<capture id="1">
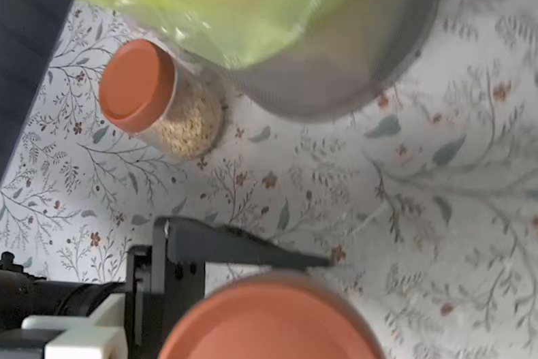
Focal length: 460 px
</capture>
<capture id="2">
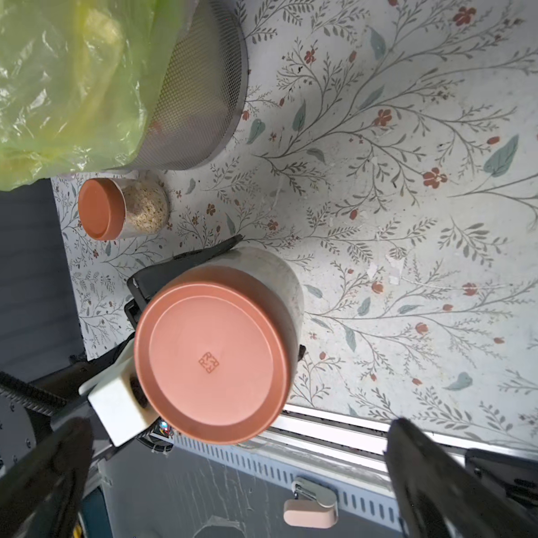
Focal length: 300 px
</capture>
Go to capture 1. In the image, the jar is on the left.
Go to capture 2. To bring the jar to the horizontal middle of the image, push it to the right.
